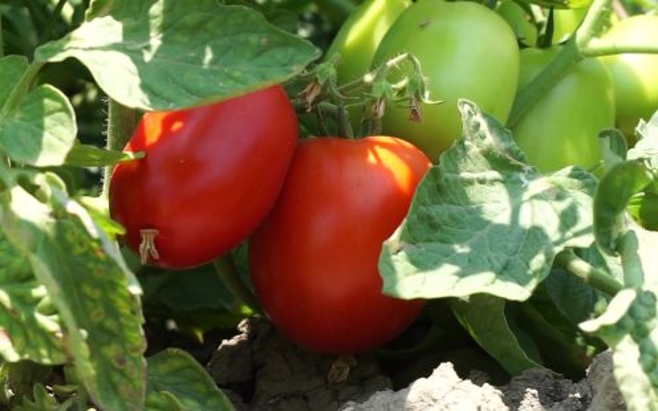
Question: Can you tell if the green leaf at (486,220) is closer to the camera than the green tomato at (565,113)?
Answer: yes

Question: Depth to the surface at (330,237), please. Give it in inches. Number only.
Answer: 24.3

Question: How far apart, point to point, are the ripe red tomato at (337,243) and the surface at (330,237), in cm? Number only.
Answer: 0.3

